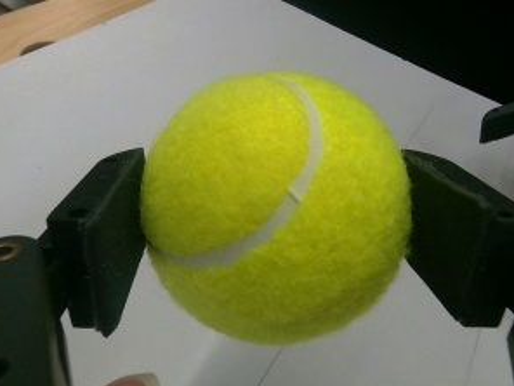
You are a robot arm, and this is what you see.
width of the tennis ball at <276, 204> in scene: 3 in
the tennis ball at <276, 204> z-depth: 3 in
